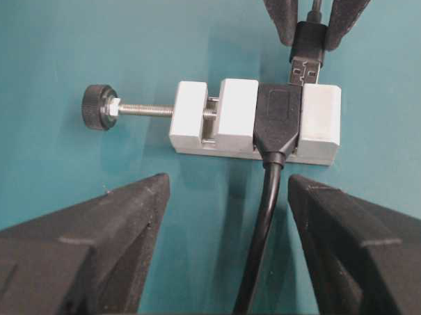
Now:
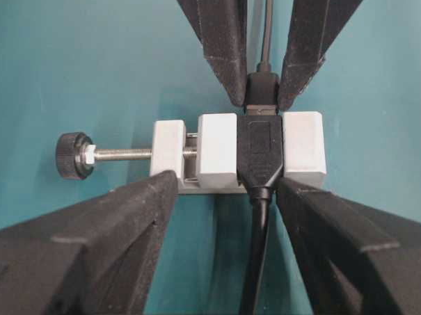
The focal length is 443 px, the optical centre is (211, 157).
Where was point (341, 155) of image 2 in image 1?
[354, 127]
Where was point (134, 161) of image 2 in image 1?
[156, 118]
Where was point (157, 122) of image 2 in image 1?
[181, 83]
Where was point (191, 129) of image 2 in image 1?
[211, 94]
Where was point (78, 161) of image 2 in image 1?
[103, 112]
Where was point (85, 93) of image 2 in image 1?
[110, 54]
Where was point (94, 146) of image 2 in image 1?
[119, 99]
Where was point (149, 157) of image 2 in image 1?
[170, 115]
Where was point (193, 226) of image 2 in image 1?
[208, 183]
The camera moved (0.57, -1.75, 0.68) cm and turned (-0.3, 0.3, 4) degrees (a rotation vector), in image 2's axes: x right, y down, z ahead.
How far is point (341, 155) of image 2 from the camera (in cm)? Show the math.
In image 1: (354, 127)
Lens distortion: small
Without the rotation = (354, 127) rotated by (0.3, -0.3, -4) degrees = (349, 115)
Disparity in y = 115 − 155 = -40 px
Pixels from centre = 115 − 157 = -42 px
Depth = (focal length × move down − pixels from centre × move ahead) ÷ disparity = (443 × (-1.75) − (-42) × 0.68) ÷ (-40) = (-775.25 − (-28.56)) ÷ (-40) = -746.69 ÷ (-40) = 18.7 cm
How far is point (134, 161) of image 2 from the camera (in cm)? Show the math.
In image 1: (156, 118)
Lens distortion: small
Without the rotation = (156, 118) rotated by (0.3, -0.3, -4) degrees = (151, 120)
Disparity in y = 120 − 161 = -41 px
Pixels from centre = 120 − 157 = -37 px
Depth = (focal length × move down − pixels from centre × move ahead) ÷ disparity = (443 × (-1.75) − (-37) × 0.68) ÷ (-41) = (-775.25 − (-25.16)) ÷ (-41) = -750.09 ÷ (-41) = 18.3 cm
